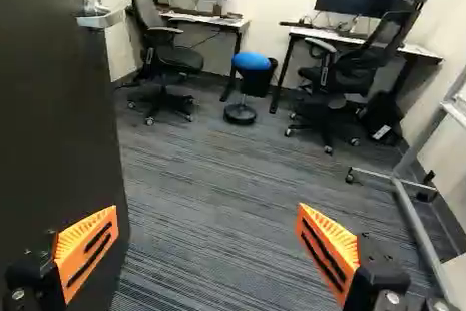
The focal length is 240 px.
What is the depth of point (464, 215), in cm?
133.2
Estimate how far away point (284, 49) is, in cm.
265.6
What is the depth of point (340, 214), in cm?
146.5
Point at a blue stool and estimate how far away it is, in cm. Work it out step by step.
Pixel: (256, 68)
Opposite edges: (233, 122), (258, 53)
Apparent size = √((258 - 233)² + (122 - 53)²) = 73 px
Actual size ≈ 62.0 cm
Distance = focal length · actual size / apparent size = 240 · 62.0 / 73 = 203.8 cm
